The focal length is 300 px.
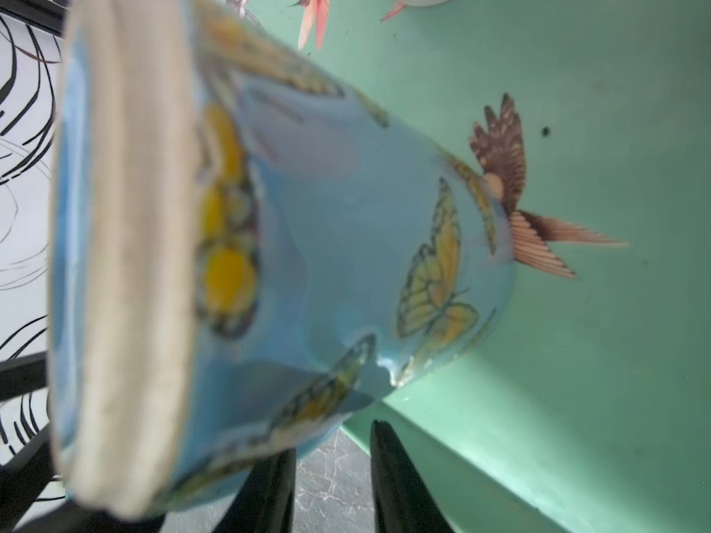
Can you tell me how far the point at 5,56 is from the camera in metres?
0.38

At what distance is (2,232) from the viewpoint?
1.286 feet

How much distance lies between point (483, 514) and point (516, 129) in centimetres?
12.5

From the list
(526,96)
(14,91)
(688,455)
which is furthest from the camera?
(14,91)

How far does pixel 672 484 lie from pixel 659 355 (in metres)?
0.03

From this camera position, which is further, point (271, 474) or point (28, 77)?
point (28, 77)

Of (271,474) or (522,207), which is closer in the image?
(271,474)

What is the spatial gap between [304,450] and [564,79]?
13.2 cm

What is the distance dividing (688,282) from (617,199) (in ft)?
0.08

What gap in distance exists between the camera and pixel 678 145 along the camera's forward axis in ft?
0.28

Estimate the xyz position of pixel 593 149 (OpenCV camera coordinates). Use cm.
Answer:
(7.2, -3.3, 9.7)

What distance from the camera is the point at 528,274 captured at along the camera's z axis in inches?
4.21

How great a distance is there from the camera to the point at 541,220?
4.13 inches

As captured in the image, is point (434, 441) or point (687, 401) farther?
point (434, 441)

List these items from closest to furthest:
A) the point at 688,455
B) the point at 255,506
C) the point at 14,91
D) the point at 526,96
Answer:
the point at 255,506 < the point at 688,455 < the point at 526,96 < the point at 14,91

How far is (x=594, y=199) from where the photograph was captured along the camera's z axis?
0.317ft

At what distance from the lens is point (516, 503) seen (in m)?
0.11

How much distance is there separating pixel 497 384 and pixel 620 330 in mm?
39

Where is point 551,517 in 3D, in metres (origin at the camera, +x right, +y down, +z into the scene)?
(0.063, 0.075, 0.102)

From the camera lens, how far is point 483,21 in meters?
0.12

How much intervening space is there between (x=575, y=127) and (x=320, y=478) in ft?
0.64

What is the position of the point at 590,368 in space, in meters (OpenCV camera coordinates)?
(0.070, 0.029, 0.096)

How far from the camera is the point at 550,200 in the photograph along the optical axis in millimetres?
104
